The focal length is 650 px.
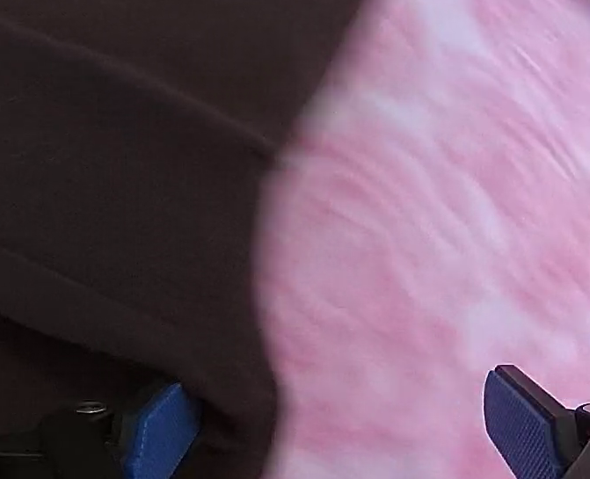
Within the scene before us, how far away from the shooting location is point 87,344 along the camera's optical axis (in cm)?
13.7

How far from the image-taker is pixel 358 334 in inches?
7.90

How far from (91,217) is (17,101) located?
37 millimetres

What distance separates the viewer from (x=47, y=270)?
0.14 m

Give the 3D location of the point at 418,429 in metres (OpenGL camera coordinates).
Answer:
(0.037, -0.058, -0.193)

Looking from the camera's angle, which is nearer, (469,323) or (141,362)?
(141,362)

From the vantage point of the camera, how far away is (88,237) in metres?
0.15

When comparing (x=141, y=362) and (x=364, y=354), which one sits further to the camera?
(x=364, y=354)

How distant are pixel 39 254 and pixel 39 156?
26 mm

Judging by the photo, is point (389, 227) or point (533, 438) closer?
point (533, 438)

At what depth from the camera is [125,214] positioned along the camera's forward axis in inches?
6.06

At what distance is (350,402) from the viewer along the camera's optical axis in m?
0.19

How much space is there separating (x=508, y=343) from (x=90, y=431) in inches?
6.94

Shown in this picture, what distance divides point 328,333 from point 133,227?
72mm

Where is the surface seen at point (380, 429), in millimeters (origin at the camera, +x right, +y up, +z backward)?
(25, -56, -187)

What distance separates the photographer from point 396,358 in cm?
20.3

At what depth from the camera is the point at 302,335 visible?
19.1 centimetres

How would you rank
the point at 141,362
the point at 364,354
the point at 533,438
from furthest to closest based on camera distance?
the point at 364,354, the point at 141,362, the point at 533,438

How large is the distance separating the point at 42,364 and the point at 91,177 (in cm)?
4.7

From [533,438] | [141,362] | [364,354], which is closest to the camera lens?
[533,438]

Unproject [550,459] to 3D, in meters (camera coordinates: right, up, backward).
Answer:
(0.038, -0.034, -0.091)

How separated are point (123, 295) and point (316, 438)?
0.07 meters

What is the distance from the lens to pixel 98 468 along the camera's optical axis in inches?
3.08
